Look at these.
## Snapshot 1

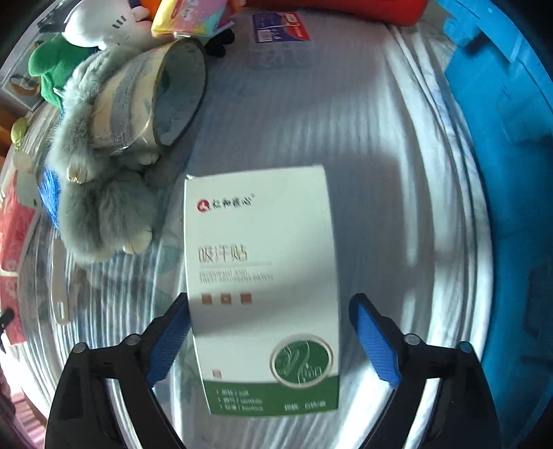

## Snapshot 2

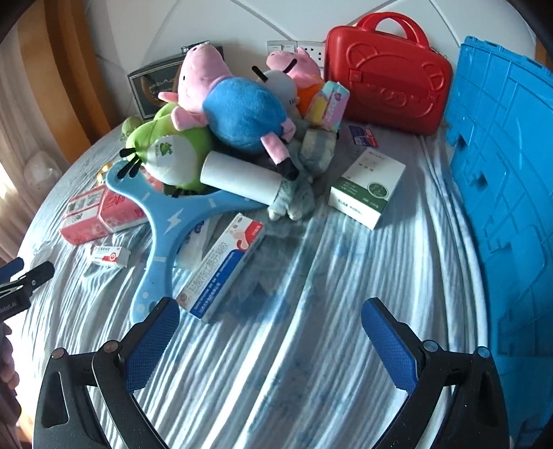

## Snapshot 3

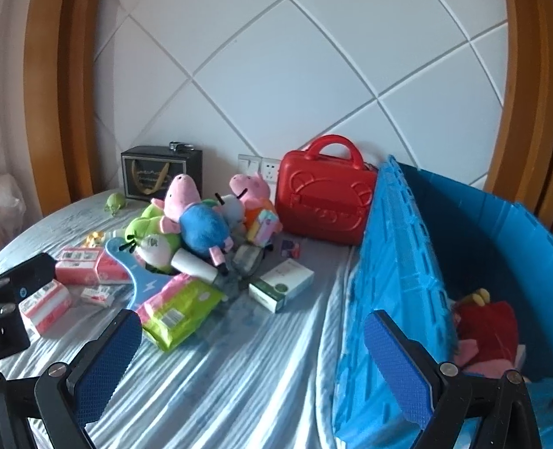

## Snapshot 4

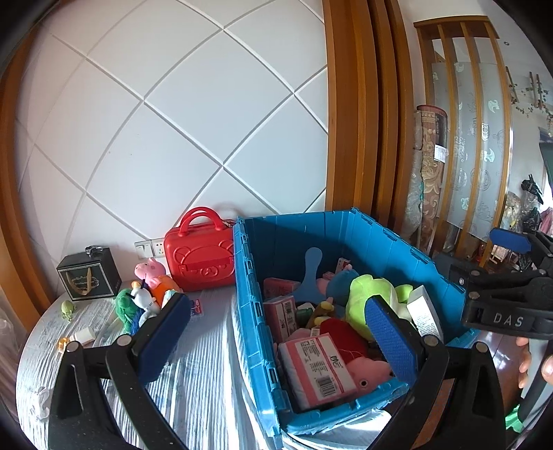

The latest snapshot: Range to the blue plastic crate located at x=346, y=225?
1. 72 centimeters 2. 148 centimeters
1
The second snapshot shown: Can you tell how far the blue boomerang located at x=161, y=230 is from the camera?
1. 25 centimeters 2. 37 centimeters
1
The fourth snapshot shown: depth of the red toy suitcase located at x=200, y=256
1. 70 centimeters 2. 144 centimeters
1
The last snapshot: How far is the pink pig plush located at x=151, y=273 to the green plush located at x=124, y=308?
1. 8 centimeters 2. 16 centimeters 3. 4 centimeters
2
